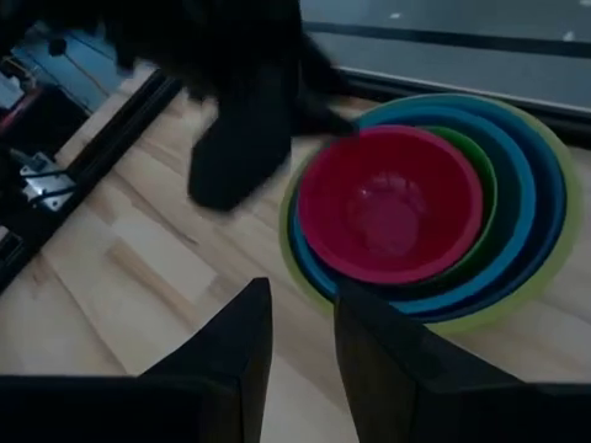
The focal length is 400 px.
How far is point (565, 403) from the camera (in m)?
0.03
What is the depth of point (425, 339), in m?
0.07
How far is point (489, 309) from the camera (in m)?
0.22
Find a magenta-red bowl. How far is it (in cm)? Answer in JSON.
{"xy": [390, 202], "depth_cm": 31.2}
